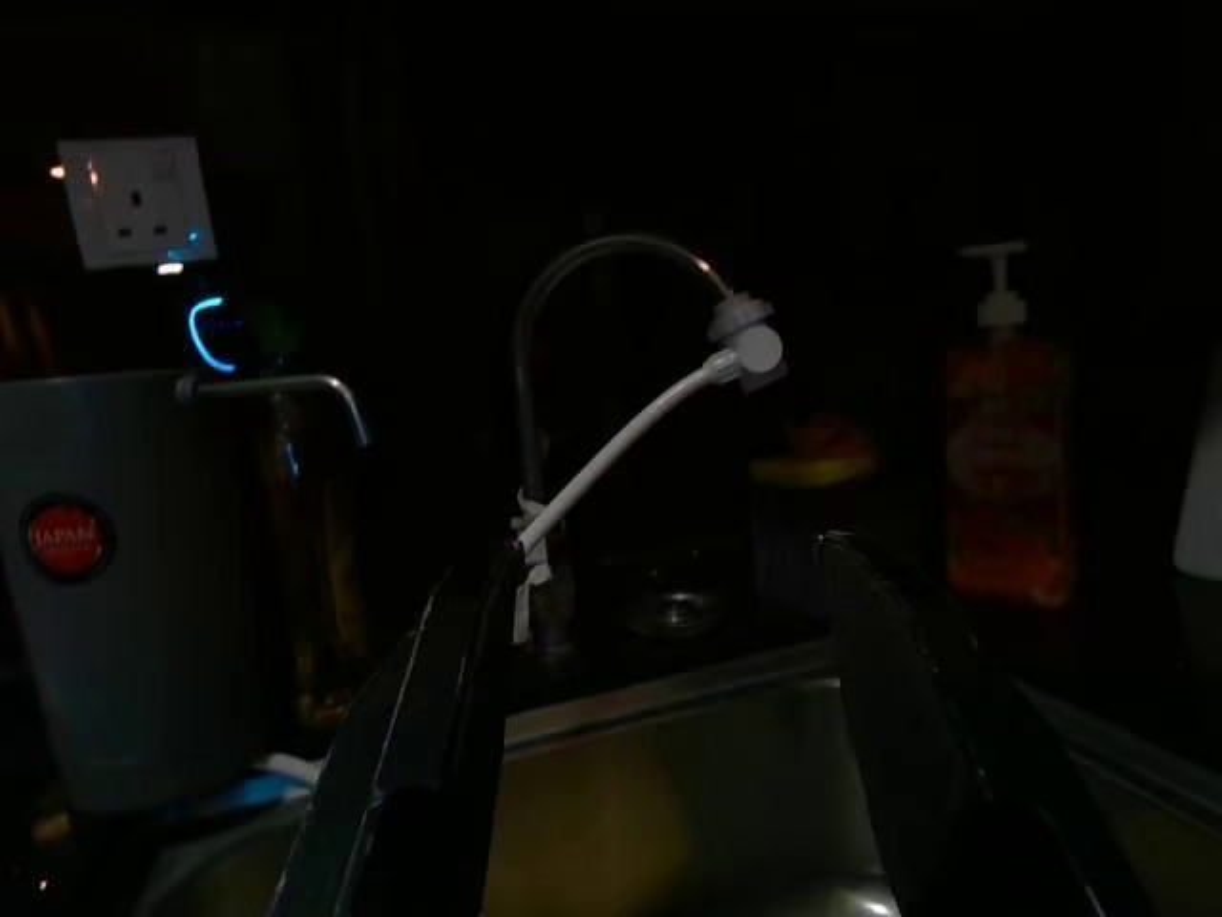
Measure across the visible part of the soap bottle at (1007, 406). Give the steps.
Real size ≈ 28.3 cm
Endpoints: (1005, 243), (1011, 608)
Size in the image = sqrt((1011 - 1005)^2 + (608 - 243)^2) = 365 px
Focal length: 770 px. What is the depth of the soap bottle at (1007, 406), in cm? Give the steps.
Depth = focal length * real size / size in the image = 770 * 28.3 / 365 = 59.7 cm
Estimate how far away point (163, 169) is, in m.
0.531
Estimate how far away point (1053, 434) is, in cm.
56.8
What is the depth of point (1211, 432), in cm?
61.9
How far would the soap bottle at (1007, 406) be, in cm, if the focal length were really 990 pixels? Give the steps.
Depth = focal length * real size / size in the image = 990 * 28.3 / 365 = 76.8 cm
